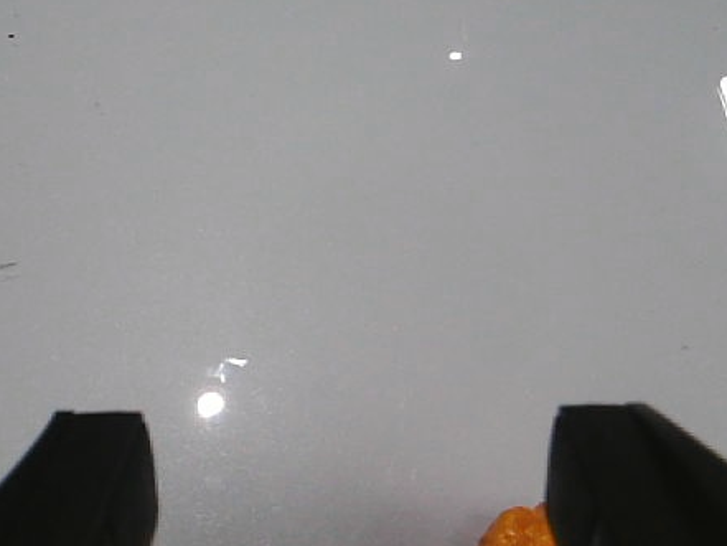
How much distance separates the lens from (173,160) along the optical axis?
0.487m

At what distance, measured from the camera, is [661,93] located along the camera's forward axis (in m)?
0.499

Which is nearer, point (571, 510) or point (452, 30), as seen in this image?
point (571, 510)

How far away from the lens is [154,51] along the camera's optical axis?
0.555m

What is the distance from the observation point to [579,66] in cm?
51.9

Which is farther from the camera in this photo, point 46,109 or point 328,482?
point 46,109

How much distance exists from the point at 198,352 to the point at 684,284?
0.796 feet

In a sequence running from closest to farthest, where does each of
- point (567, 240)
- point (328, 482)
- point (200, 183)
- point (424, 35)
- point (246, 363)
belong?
point (328, 482) → point (246, 363) → point (567, 240) → point (200, 183) → point (424, 35)

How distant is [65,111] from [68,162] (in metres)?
0.050

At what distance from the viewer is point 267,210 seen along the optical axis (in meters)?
0.458

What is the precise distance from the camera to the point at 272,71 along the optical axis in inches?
21.05

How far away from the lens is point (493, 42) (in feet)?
1.771

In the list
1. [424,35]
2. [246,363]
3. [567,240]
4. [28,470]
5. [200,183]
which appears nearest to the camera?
[28,470]

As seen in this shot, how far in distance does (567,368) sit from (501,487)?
0.068 m

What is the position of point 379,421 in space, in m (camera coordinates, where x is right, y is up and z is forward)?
(0.007, -0.067, 0.372)

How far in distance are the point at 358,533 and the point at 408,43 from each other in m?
0.334

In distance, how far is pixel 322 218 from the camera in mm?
451

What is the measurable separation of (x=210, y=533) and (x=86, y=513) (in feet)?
0.886

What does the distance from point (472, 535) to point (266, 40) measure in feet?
1.192

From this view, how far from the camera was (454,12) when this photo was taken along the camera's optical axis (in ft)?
1.849

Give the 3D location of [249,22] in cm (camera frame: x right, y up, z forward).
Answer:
(-8.1, 17.8, 57.1)

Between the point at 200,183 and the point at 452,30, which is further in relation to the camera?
the point at 452,30

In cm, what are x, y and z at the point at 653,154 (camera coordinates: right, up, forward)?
(16.4, 6.7, 46.7)
